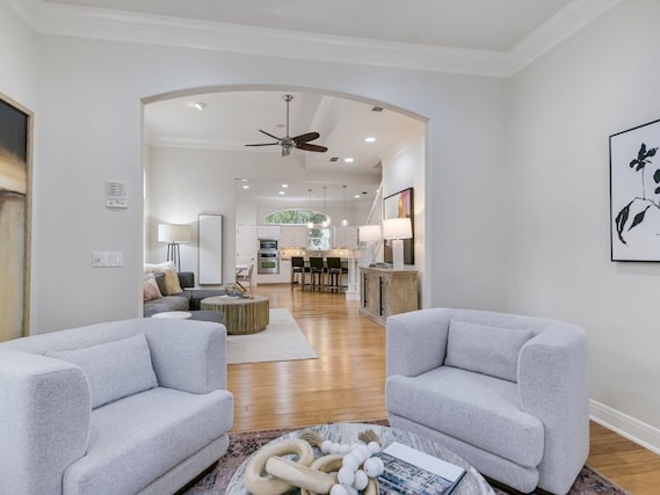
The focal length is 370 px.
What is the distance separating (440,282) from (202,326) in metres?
2.10

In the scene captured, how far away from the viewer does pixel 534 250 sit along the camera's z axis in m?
3.19

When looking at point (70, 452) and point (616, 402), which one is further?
point (616, 402)

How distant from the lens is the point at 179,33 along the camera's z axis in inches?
114

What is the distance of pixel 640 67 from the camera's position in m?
2.38

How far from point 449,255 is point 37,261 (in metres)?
3.25

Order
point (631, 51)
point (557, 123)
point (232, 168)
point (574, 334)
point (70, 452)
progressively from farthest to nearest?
point (232, 168), point (557, 123), point (631, 51), point (574, 334), point (70, 452)

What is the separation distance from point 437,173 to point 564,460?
2.31 meters

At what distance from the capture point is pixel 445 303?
3.33 meters

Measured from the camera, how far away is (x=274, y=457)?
124cm

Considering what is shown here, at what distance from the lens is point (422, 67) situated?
335cm

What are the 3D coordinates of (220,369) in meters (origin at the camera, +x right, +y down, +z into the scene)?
(-0.63, 0.70, 2.13)

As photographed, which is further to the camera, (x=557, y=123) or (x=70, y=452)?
(x=557, y=123)

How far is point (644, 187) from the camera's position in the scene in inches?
91.9

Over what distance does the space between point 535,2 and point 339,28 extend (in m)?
1.44

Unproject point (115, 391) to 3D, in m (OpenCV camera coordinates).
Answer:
(-1.12, 0.75, 1.92)

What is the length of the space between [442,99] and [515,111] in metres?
0.68

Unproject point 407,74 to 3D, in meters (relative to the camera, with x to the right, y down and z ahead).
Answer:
(0.69, -1.55, 3.33)

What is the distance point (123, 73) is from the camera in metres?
2.81

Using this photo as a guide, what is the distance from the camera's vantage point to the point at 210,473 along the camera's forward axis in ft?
6.58

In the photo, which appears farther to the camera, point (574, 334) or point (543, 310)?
point (543, 310)

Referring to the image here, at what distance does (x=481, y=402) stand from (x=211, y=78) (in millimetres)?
2958

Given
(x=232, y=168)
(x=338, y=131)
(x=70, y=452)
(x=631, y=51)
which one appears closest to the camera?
(x=70, y=452)
